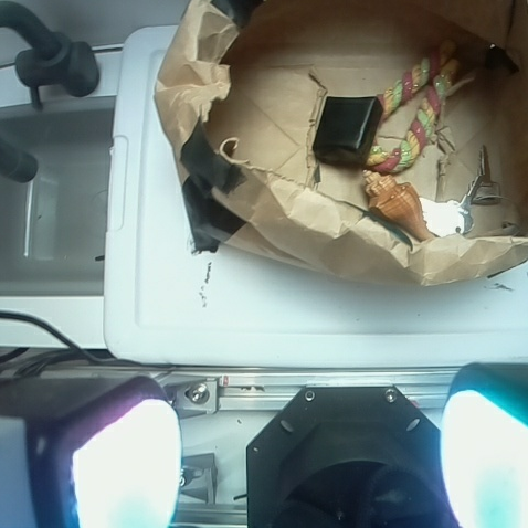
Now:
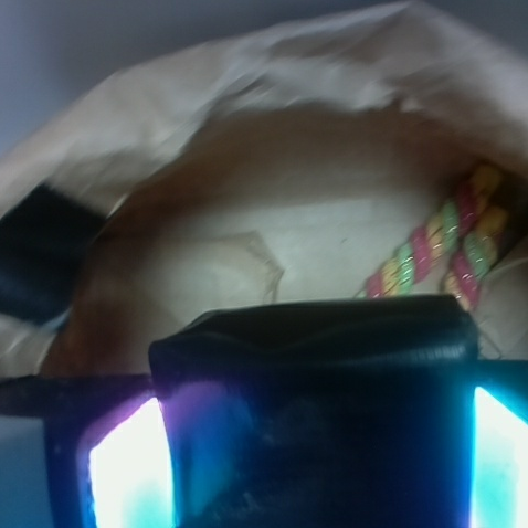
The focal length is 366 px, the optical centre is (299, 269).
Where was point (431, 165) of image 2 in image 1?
[417, 39]
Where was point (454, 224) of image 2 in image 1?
[427, 69]
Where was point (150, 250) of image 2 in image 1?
[252, 71]
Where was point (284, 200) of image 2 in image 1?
[331, 51]
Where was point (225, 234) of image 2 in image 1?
[296, 67]
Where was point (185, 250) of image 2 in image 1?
[272, 73]
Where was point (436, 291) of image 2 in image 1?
[416, 107]
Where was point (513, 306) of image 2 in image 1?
[462, 123]
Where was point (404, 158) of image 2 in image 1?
[402, 33]
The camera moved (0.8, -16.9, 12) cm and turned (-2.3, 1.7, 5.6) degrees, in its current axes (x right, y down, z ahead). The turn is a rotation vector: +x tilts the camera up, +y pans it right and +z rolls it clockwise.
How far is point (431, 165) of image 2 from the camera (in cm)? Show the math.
Match in image 1: (417, 39)
Lens distortion: too large to triangulate
Depth by eye ≈ 17.9 cm
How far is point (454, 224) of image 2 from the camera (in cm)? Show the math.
Match in image 1: (427, 69)
Lens distortion: too large to triangulate
Depth by eye ≈ 17.2 cm
